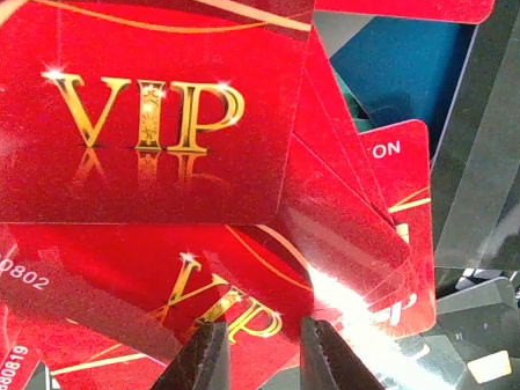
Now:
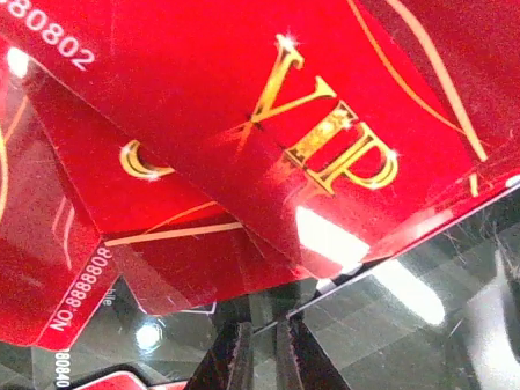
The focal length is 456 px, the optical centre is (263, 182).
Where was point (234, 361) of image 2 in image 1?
on the gripper
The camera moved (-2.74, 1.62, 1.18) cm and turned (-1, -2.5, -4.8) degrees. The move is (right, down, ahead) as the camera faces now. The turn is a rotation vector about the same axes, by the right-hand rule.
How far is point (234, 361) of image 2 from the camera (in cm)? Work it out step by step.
In image 1: it moves with the camera, so can't triangulate
Depth by eye ~ 7.4 cm
